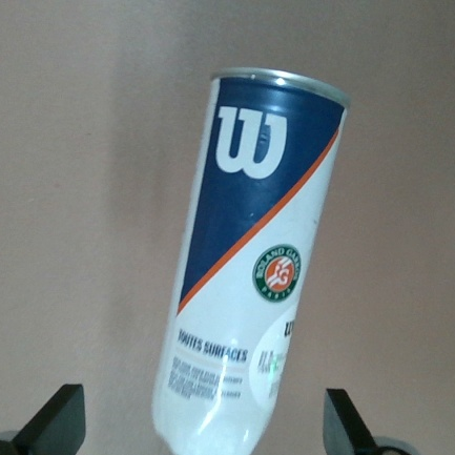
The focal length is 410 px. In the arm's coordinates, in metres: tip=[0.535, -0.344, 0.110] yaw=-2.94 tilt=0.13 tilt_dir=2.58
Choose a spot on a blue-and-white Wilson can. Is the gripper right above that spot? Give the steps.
Blue-and-white Wilson can: pixel (272, 130)
Going straight down, the gripper lands at: (201, 360)
Gap right in the picture ≈ 0.036 m
Gap up in the picture ≈ 0.114 m
Picture right, in the arm's axes = (cos(yaw), sin(yaw)) = (cos(-2.94), sin(-2.94)) = (-0.980, -0.200)
Picture up, in the arm's axes = (-sin(yaw), cos(yaw)) = (0.200, -0.980)
Move = gap right × picture right + gap up × picture up = 0.036 × (-0.980, -0.200) + 0.114 × (0.200, -0.980) = (-0.012, -0.119) m
Goal = tip + move = (0.535, -0.344) + (-0.012, -0.119) = (0.523, -0.463) m
Length of the move = √((-0.012)² + (-0.119)²) = 0.120 m
Lined up (within 0.02 m)? 0.120 ≥ 0.02, so no
